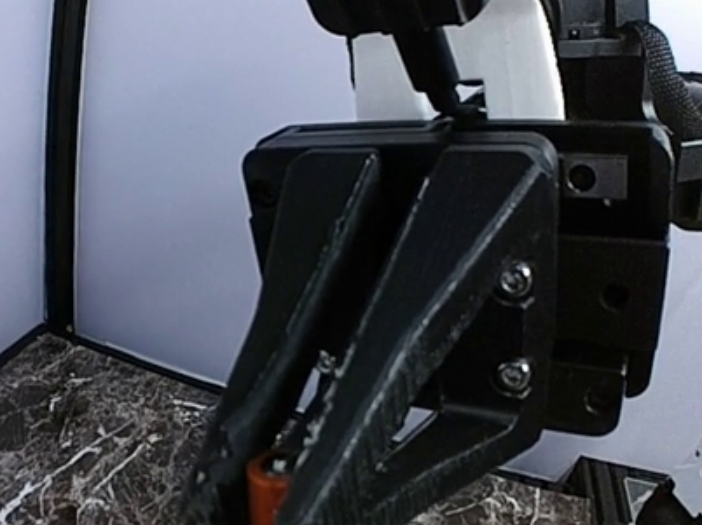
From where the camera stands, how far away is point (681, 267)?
61.2cm

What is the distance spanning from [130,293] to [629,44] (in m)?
0.701

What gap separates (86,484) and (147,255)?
1.037 feet

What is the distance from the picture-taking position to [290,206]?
0.376 ft

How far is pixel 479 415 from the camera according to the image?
0.119m

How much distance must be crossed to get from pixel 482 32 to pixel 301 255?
2.59 inches

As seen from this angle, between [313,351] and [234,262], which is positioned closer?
[313,351]

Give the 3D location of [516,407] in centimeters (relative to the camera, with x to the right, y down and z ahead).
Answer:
(3.4, 2.9, 11.7)

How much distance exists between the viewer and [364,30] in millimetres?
109

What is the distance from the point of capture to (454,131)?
0.125m

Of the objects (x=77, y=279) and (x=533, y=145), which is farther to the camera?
(x=77, y=279)

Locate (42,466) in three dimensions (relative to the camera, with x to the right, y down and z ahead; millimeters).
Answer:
(-296, 202, 506)

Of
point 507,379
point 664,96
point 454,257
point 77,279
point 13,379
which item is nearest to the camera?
point 454,257

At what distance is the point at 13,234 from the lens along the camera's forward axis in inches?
25.26

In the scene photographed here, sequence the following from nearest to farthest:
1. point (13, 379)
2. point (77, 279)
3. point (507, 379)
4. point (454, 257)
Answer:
point (454, 257) → point (507, 379) → point (13, 379) → point (77, 279)

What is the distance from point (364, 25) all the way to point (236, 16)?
1.822ft

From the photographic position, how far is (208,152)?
2.186ft

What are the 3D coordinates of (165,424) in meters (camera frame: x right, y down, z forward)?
(-0.199, 0.177, 0.611)

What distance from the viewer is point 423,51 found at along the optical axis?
0.388ft

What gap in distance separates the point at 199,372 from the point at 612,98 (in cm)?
68.9

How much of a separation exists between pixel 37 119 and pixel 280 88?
0.300 meters

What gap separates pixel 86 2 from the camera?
62.0cm

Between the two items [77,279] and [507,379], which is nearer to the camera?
[507,379]
